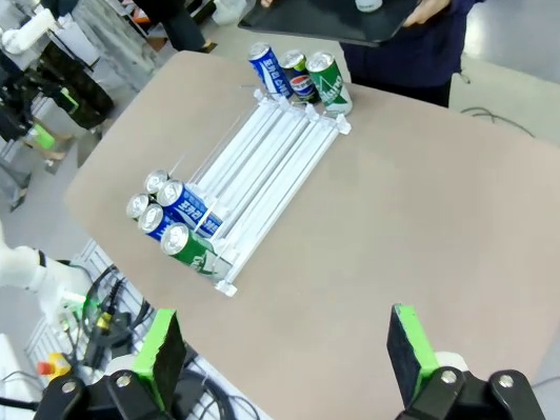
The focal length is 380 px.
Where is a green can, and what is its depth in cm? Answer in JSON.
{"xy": [184, 245], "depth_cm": 54.3}
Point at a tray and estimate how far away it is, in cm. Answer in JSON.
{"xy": [316, 6], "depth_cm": 68.7}
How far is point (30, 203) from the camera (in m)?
2.955
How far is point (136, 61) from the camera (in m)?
2.216
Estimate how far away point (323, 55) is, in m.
0.644
